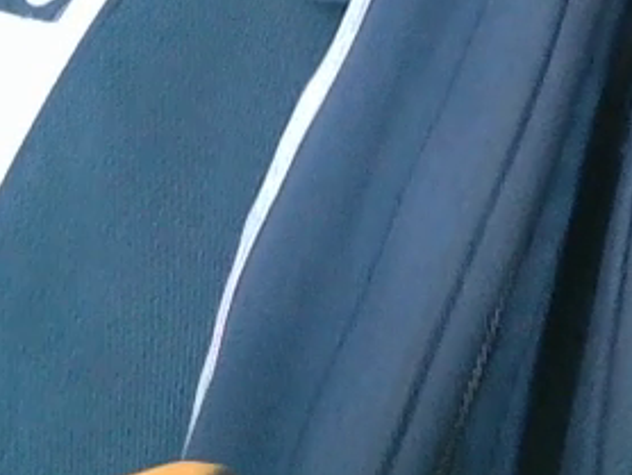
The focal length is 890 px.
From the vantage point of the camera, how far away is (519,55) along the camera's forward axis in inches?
5.02

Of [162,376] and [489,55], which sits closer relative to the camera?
[489,55]

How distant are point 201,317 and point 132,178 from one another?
36 millimetres

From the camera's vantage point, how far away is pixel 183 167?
18.4 centimetres

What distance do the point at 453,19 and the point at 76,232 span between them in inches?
3.81

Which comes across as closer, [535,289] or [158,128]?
[535,289]

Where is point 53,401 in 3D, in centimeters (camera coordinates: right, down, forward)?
(-5.2, 3.2, 18.6)

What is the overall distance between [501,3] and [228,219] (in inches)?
2.71

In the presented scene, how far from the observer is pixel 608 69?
125mm

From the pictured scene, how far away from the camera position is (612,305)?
0.332 feet

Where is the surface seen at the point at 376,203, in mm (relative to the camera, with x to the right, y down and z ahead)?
(10, -5, 138)

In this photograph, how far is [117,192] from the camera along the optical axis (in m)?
0.192

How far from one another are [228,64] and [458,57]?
0.205 feet

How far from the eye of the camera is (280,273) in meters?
0.137

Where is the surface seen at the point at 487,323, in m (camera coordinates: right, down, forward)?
(0.022, 0.011, 0.113)

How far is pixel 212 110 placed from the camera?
18.4 centimetres

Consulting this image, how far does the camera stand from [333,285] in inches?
5.30

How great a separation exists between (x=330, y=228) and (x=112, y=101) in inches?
3.19

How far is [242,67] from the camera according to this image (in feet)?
0.599

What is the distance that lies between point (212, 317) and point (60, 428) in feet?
0.130

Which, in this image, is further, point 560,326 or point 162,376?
point 162,376
